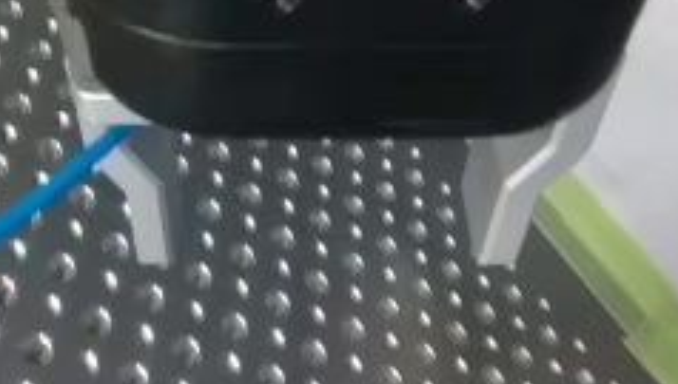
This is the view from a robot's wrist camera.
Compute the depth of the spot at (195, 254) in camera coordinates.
Around 27.9 cm.
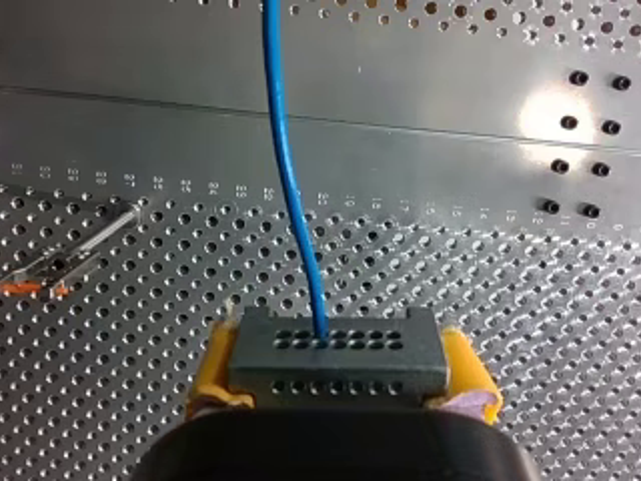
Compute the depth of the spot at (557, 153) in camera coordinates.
Around 43.1 cm.
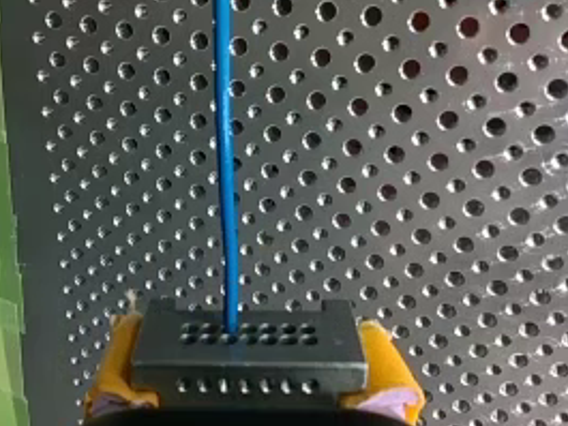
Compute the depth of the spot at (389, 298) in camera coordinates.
Around 34.7 cm.
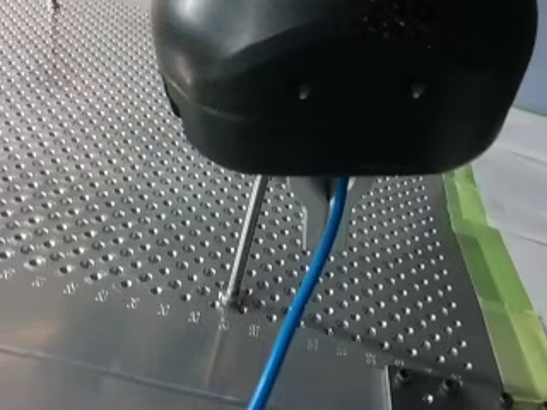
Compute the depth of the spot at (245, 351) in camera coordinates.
Around 32.2 cm.
